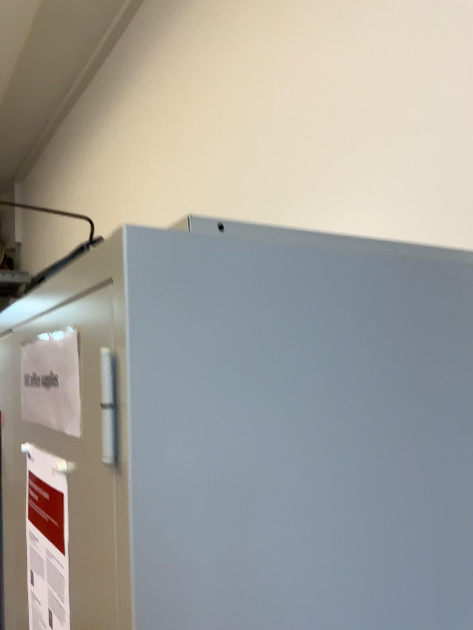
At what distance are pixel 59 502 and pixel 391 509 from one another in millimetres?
369

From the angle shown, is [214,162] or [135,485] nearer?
[135,485]

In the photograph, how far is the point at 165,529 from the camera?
410 millimetres

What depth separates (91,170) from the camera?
2221 mm

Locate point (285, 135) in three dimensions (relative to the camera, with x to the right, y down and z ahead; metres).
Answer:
(0.10, -0.36, 1.10)

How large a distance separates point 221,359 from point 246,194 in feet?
2.74

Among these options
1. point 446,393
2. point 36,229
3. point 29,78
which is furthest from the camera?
point 36,229

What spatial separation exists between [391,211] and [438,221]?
0.29 ft

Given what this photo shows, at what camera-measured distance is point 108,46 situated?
80.5 inches

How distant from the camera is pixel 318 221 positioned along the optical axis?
101 cm

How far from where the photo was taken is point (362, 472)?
1.71ft

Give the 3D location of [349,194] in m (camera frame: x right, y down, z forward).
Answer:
(0.20, -0.20, 0.94)

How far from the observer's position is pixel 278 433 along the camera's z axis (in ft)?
1.56

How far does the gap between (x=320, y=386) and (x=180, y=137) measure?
46.9 inches

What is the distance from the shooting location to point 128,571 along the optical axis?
404 mm

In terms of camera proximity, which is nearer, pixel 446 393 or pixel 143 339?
pixel 143 339

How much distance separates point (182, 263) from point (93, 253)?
0.10 metres

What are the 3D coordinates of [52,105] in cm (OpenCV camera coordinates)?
(-89, -98, 255)

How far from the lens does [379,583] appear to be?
0.52 m

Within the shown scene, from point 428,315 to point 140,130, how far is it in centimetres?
142

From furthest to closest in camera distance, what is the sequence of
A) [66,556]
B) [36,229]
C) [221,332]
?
1. [36,229]
2. [66,556]
3. [221,332]

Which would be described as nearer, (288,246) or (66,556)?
(288,246)

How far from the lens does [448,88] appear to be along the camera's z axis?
2.54 ft
